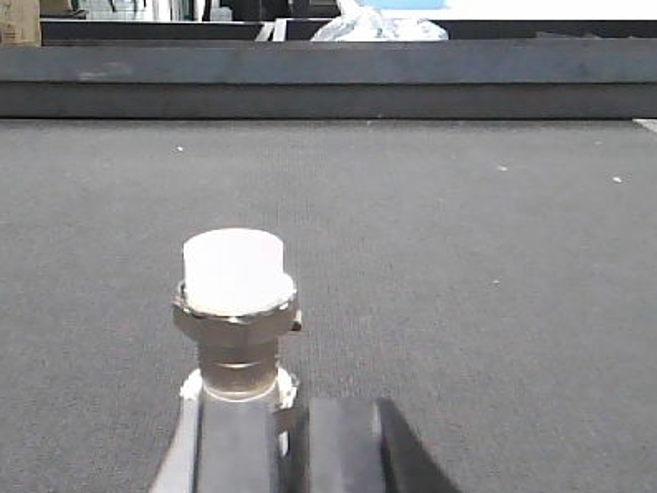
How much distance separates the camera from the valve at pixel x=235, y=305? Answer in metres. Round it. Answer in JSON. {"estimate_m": 0.30}
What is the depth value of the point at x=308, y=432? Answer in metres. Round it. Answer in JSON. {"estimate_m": 0.10}
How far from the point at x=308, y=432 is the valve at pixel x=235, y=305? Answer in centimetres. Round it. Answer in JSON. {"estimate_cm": 21}
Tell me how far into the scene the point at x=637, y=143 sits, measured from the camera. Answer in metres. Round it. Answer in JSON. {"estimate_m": 0.81}
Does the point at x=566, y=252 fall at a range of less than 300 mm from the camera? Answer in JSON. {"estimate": false}
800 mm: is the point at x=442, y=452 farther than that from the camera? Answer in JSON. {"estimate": false}
